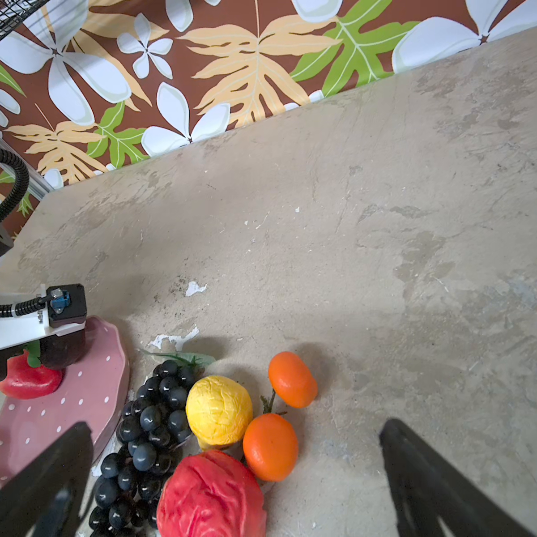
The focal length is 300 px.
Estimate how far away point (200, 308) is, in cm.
36.8
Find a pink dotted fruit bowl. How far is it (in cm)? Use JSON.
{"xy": [89, 396], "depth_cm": 35.4}
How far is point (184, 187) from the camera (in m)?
0.531
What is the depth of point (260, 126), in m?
0.533
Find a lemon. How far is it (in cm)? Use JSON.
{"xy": [218, 399], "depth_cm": 24.5}
